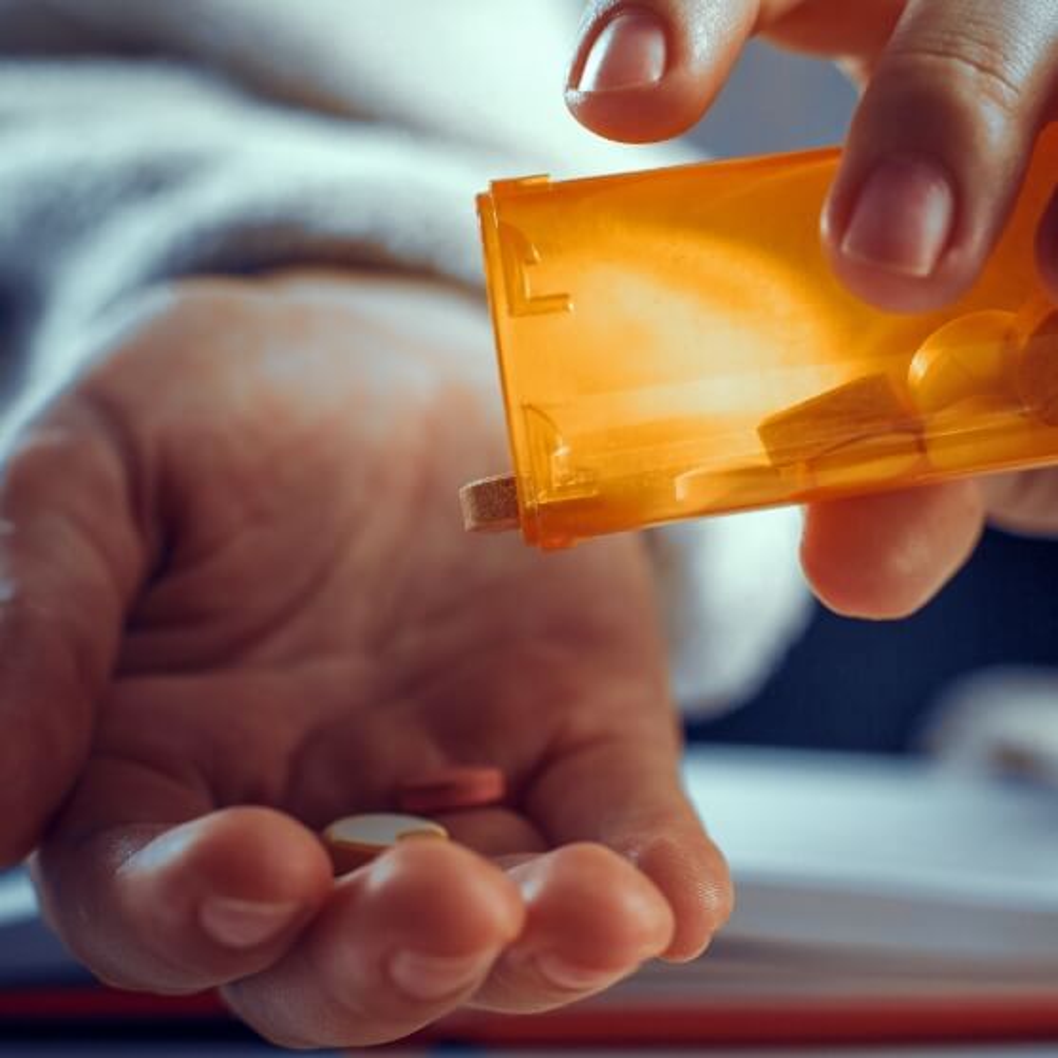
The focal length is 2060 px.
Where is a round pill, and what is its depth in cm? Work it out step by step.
Location: (373, 836)
Opposite edges: (327, 848), (437, 823)
Size in pixels = sqrt((437 - 327)**2 + (848 - 823)**2) = 113 px
Physical size ~ 1.1 cm
Depth = focal length * physical size / size in pixels = 2060 * 1.1 / 113 = 20.1 cm
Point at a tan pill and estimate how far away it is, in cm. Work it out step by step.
Location: (836, 420)
Opposite edges: (762, 443), (903, 399)
Size in pixels = sqrt((903 - 762)**2 + (443 - 399)**2) = 148 px
Physical size ~ 1.5 cm
Depth = focal length * physical size / size in pixels = 2060 * 1.5 / 148 = 20.9 cm
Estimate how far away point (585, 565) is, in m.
0.286
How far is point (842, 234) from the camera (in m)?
0.182
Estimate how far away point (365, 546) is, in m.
0.276
